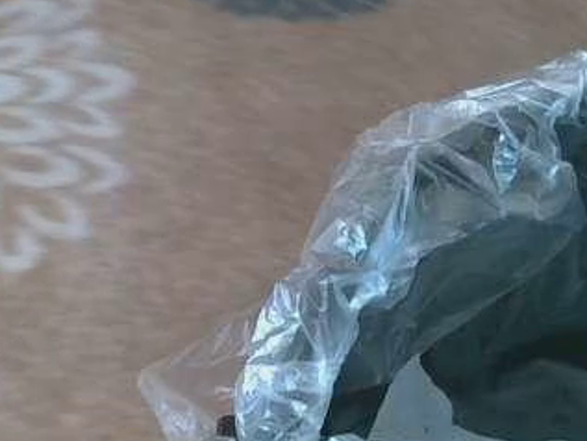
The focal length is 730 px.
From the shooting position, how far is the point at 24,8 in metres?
0.62

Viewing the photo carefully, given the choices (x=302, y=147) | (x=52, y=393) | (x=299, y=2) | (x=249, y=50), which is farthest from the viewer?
(x=299, y=2)

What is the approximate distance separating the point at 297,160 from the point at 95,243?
181 millimetres

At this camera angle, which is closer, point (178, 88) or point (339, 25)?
point (178, 88)

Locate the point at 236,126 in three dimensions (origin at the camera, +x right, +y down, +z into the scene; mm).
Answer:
(-48, -77, 606)

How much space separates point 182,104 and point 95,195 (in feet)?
0.38

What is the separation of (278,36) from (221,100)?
10.2 cm

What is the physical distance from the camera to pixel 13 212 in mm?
515

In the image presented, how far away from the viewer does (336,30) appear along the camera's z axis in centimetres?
69.8

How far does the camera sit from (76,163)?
0.55 metres

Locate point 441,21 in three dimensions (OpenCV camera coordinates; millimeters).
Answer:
(143, -194, 740)

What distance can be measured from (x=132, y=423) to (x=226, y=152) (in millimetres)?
234

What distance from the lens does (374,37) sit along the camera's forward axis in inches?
27.76

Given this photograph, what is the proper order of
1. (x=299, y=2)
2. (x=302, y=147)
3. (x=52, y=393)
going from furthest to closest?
(x=299, y=2)
(x=302, y=147)
(x=52, y=393)

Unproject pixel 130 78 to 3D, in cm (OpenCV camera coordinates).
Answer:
(-13.7, -11.9, 61.0)

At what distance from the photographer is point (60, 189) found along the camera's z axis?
0.53 metres

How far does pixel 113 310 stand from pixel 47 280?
0.168ft

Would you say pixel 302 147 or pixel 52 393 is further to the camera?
pixel 302 147

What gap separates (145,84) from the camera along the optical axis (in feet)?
2.00

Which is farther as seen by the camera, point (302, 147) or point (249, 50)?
point (249, 50)

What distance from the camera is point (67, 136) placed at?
56.2 centimetres

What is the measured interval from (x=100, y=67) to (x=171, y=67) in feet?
0.20

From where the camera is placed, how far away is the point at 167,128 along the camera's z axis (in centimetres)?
58.9
